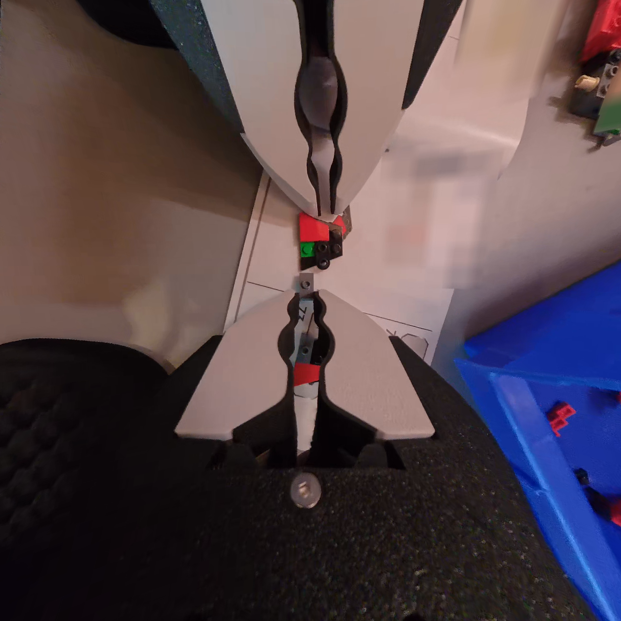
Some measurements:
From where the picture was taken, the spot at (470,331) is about 160mm away.
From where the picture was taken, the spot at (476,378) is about 122mm away.
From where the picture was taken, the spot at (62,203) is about 147mm away.
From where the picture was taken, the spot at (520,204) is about 153mm away.
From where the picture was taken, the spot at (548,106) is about 148mm away.
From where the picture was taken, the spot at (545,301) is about 156mm away.
